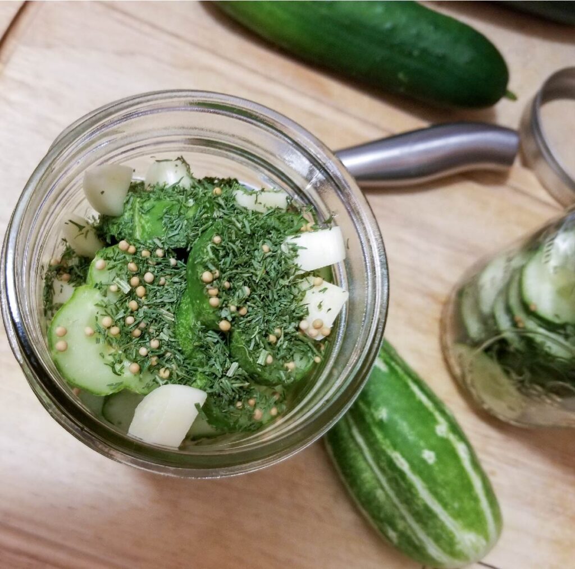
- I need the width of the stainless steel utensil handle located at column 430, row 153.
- 20 mm
